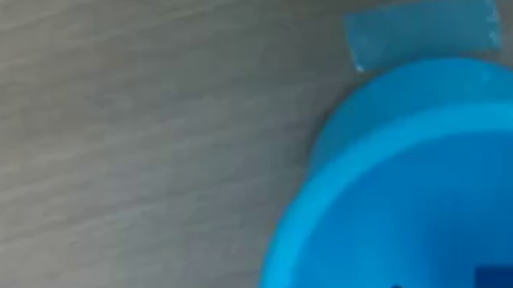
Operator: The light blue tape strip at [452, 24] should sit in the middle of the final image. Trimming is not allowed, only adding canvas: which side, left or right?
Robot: right
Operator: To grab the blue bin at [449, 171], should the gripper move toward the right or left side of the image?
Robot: right
